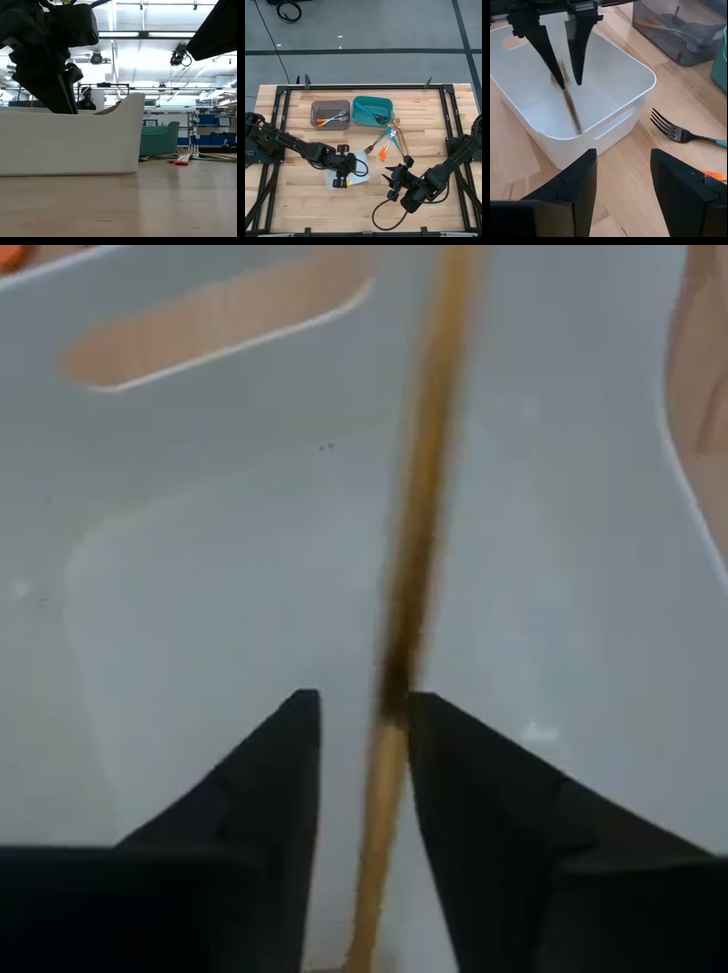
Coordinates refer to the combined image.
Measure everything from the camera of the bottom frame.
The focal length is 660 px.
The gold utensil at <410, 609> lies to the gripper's right.
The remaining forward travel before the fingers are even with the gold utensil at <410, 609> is 6.1 cm.
